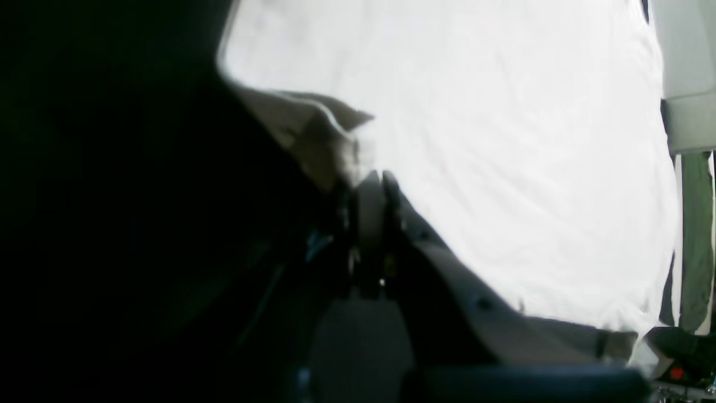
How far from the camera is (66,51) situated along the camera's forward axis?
10.0 cm

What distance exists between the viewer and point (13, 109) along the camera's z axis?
9.2 centimetres

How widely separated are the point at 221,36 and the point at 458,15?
0.562 feet

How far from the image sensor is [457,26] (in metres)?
0.22

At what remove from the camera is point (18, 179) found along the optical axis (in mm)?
92

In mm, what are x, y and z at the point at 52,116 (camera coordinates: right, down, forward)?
(-102, -29, 97)

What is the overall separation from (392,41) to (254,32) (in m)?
0.08

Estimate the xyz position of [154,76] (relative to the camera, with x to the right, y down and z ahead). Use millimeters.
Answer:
(-79, -48, 113)

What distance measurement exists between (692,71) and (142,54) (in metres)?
0.84

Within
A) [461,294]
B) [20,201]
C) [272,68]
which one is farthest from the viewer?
[272,68]

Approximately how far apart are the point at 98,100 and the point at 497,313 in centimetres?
13.9

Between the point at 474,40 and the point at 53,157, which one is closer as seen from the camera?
the point at 53,157

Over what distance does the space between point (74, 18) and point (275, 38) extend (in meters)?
0.07

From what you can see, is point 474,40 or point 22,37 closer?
point 22,37

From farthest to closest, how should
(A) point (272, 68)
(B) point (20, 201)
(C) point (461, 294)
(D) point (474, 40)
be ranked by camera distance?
(D) point (474, 40)
(A) point (272, 68)
(B) point (20, 201)
(C) point (461, 294)

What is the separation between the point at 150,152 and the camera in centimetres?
11.2

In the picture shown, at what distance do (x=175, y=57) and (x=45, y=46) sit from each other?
38mm

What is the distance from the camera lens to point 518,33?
0.26 m

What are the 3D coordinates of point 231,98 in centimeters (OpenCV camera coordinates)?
(-5.5, -4.4, 12.6)

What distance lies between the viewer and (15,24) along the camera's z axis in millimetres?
93

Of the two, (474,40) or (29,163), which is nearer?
(29,163)

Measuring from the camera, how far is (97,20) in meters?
0.10

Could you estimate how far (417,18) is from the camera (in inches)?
7.70
